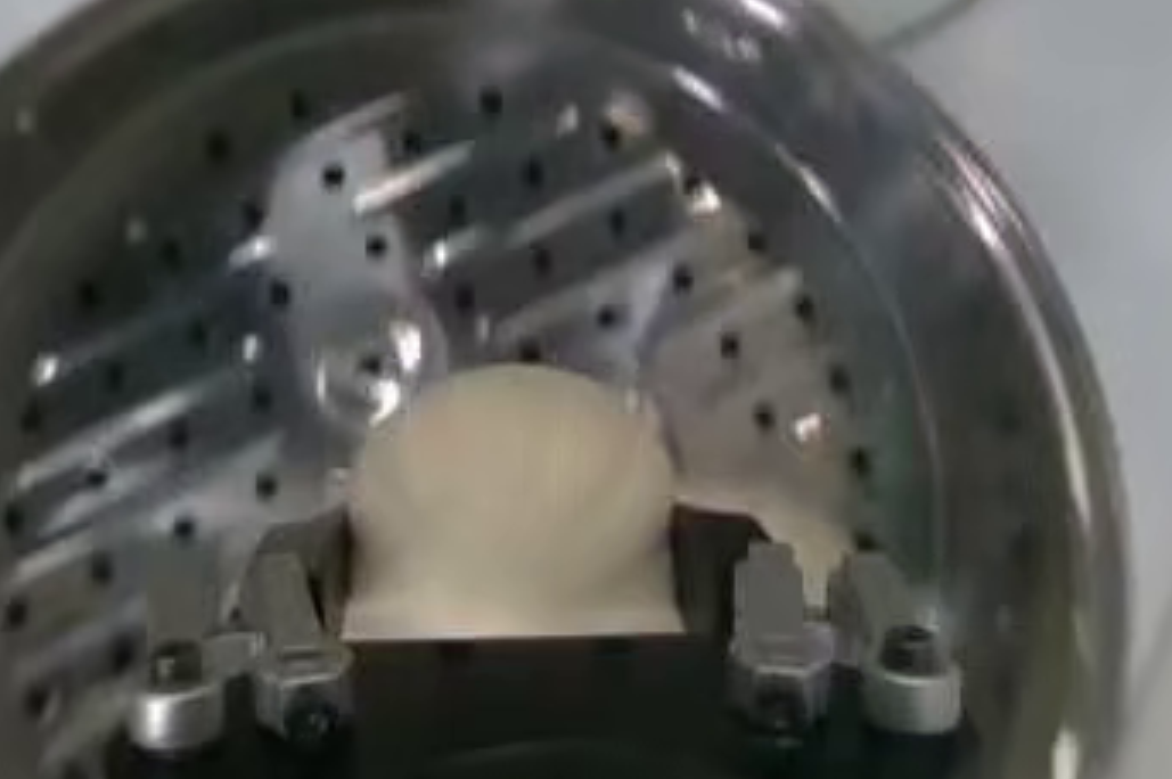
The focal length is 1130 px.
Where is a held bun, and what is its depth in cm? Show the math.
Pixel: (510, 507)
Opposite edges: (351, 503), (675, 497)
Size in pixels = √((675 - 351)² + (503 - 497)²) = 324 px
Real size ≈ 6.7 cm
Distance = focal length × real size / size in pixels = 1130 × 6.7 / 324 = 23.4 cm
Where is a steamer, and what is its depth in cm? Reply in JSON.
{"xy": [169, 387], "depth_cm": 31.6}
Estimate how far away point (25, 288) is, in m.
0.303
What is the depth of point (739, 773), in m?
0.137
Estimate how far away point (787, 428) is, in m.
0.329
